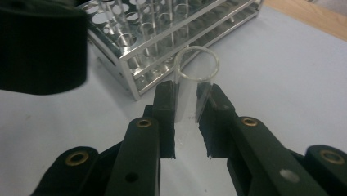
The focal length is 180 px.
distance camera to pixel x=186, y=168 - 0.170 meters
distance camera to pixel x=129, y=134 - 0.066 meters
distance camera to pixel x=269, y=37 - 0.263 meters
distance camera to pixel x=294, y=15 - 0.322 meters
distance camera to pixel x=260, y=23 - 0.281 meters
distance camera to pixel x=309, y=50 - 0.244 meters
